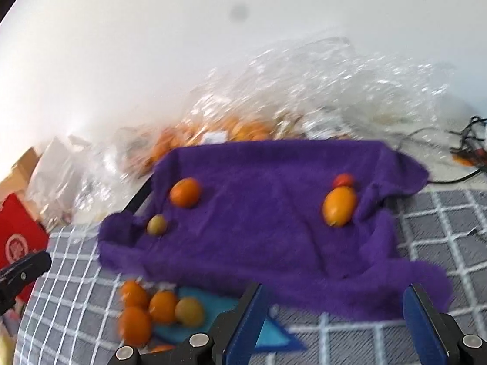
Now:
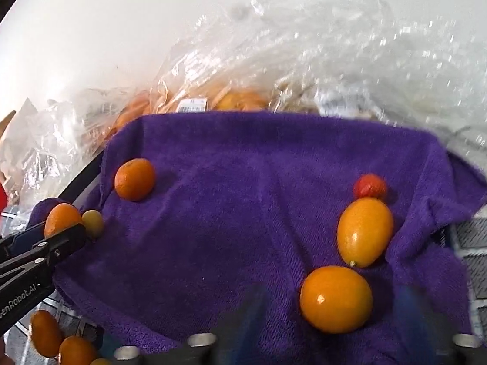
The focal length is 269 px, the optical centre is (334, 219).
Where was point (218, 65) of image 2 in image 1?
[229, 104]
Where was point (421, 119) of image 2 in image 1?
[381, 130]
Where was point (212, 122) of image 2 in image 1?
[234, 150]
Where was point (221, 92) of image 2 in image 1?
[236, 126]
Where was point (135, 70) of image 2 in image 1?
[154, 109]
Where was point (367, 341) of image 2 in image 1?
[344, 264]
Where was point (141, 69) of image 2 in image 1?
[160, 108]
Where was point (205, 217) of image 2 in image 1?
[242, 212]
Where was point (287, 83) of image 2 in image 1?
[283, 115]
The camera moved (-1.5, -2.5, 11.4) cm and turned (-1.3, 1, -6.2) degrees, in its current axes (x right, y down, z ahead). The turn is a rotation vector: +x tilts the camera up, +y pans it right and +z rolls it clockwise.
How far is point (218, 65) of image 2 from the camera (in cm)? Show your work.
Match in image 1: (229, 104)
Lens distortion: too large to triangulate
Depth by eye ≈ 27.5 cm
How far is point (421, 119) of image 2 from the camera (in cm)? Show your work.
Match in image 1: (381, 130)
Lens distortion: too large to triangulate
Depth by eye ≈ 26.0 cm
